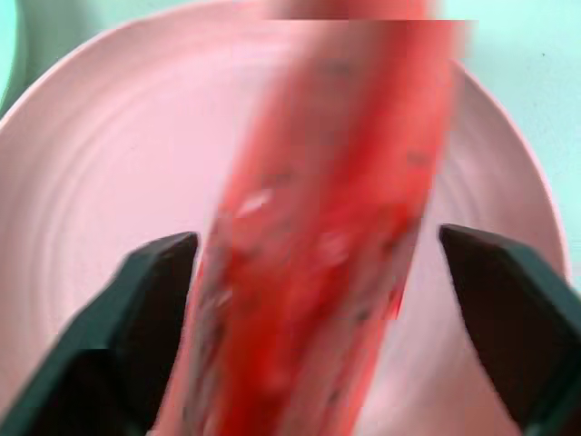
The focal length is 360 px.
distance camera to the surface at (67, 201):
14.3 cm
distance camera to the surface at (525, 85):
16.3 cm
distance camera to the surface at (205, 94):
15.5 cm
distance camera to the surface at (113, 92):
14.7 cm
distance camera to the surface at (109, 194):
14.5 cm
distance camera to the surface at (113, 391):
6.2 cm
